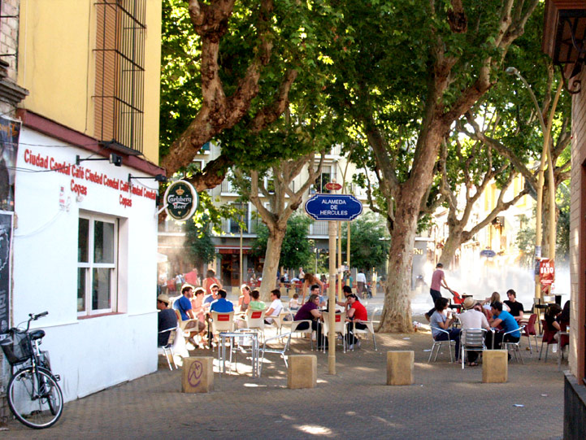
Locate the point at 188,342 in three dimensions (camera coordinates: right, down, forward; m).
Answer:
(-2.45, 2.89, 18.96)

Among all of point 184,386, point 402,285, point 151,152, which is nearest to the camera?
point 184,386

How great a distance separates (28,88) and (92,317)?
373 cm

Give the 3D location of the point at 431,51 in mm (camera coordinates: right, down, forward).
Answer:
(3604, -4389, 20953)

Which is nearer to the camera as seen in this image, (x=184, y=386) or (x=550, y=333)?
(x=184, y=386)

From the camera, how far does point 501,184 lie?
112 ft

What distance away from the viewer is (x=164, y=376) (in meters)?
13.9

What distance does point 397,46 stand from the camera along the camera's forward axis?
67.9 ft

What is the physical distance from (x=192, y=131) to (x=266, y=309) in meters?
9.52

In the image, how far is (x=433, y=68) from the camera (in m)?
21.3

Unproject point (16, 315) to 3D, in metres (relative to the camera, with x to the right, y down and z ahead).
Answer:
(-3.20, 1.10, 9.33)

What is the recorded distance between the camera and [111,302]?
1313 centimetres

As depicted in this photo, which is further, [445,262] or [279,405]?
[445,262]

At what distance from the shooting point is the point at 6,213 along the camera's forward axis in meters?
9.03

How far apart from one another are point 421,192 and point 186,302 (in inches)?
302

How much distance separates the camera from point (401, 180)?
34.8 metres

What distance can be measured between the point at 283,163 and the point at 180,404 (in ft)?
75.3

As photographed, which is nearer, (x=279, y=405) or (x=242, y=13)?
(x=279, y=405)

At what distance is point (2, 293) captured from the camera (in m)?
8.98

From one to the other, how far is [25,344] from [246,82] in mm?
7618

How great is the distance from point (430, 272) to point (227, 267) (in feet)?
61.4

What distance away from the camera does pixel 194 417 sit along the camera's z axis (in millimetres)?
9693

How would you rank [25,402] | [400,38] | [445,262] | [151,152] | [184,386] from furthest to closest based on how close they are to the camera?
[445,262]
[400,38]
[151,152]
[184,386]
[25,402]
